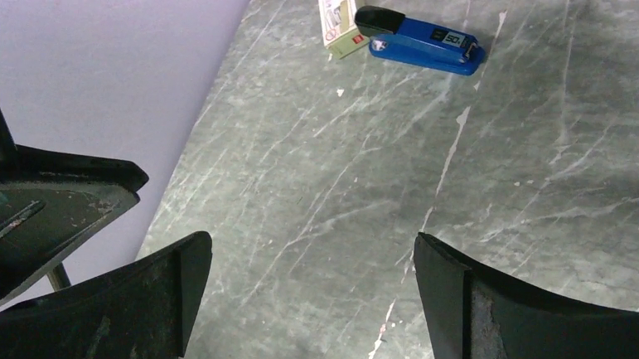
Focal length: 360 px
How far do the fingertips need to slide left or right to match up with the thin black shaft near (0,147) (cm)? left by 13.1 cm
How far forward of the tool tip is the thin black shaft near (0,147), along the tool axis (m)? 0.030 m
